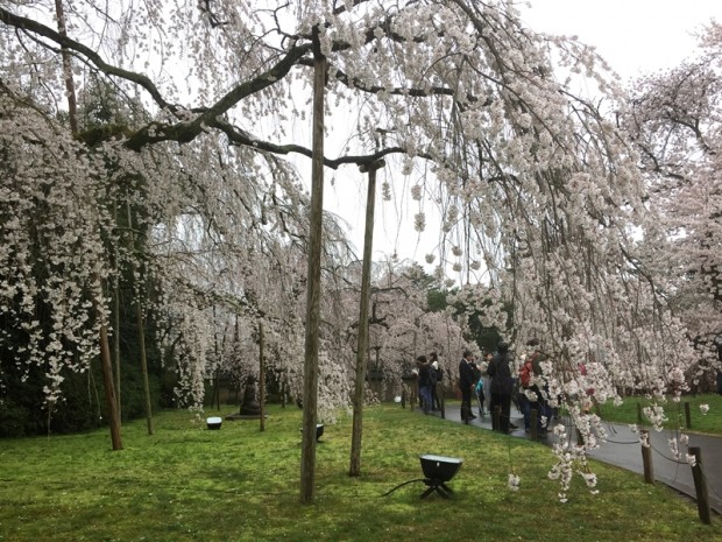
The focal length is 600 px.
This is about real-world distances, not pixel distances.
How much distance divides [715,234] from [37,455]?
40.7ft

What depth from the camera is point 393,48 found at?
4.63 meters

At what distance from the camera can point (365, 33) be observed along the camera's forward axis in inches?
189

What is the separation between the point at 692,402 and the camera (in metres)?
16.7

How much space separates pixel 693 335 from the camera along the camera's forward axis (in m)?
10.7

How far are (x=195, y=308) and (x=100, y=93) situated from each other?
453 centimetres

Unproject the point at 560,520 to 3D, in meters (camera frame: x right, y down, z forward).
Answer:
(1.76, 2.19, 5.25)

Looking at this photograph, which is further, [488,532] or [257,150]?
[257,150]

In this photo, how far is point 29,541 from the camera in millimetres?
4785

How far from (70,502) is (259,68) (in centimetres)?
477

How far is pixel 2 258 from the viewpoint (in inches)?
173

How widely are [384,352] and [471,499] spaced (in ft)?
72.4

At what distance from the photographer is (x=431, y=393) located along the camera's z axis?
1742cm

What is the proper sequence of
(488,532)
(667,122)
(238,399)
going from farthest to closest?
1. (238,399)
2. (667,122)
3. (488,532)

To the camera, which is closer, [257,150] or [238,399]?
[257,150]

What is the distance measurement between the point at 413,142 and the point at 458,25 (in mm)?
841

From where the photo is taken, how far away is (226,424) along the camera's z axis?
14.7 m

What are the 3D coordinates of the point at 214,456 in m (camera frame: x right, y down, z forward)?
(-2.26, 2.86, 9.23)

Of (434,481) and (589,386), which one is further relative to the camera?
(434,481)

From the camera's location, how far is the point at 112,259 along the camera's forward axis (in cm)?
847

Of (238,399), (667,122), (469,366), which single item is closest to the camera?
(469,366)

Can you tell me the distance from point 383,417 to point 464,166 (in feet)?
40.3

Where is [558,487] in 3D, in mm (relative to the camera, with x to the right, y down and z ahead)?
(2100, 2304, 6359)
